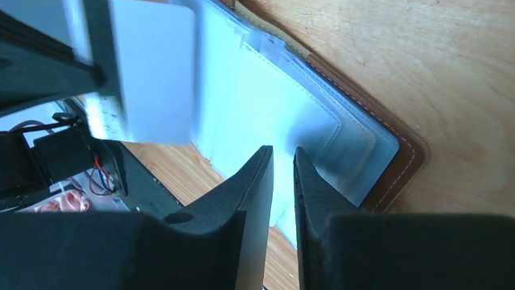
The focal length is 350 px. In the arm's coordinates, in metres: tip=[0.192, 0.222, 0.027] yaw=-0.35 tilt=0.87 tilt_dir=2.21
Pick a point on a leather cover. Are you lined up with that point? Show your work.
Leather cover: pixel (410, 157)
Where the gripper would land if it went straight down: (305, 142)
Gap right in the picture ≈ 0.051 m
Gap up in the picture ≈ 0.017 m, after correcting for the viewing angle (in raw pixels, the point is below the landing spot)
Picture right, in the arm's axes = (cos(yaw), sin(yaw)) = (cos(-0.35), sin(-0.35)) = (0.939, -0.343)
Picture up, in the arm's axes = (-sin(yaw), cos(yaw)) = (0.343, 0.939)
Move = gap right × picture right + gap up × picture up = 0.051 × (0.939, -0.343) + 0.017 × (0.343, 0.939) = (0.054, -0.002) m
Target = tip + move = (0.192, 0.222) + (0.054, -0.002) = (0.246, 0.220) m
Length of the move = √(0.054² + (-0.002)²) = 0.054 m
Lined up (within 0.02 m)? 0.054 ≥ 0.02, so no
